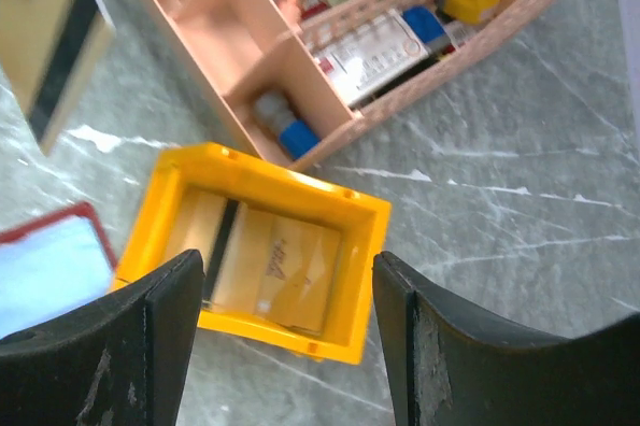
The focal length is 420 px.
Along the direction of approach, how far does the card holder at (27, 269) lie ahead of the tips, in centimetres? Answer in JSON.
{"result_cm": 8.0}

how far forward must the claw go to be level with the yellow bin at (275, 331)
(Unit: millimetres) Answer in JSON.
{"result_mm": 32}

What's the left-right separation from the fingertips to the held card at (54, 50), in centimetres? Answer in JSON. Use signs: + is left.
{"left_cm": 7.1}

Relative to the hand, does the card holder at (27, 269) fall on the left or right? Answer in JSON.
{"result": "left"}

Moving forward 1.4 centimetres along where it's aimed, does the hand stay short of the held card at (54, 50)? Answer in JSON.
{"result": true}

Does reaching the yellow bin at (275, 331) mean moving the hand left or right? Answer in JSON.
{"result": "left"}

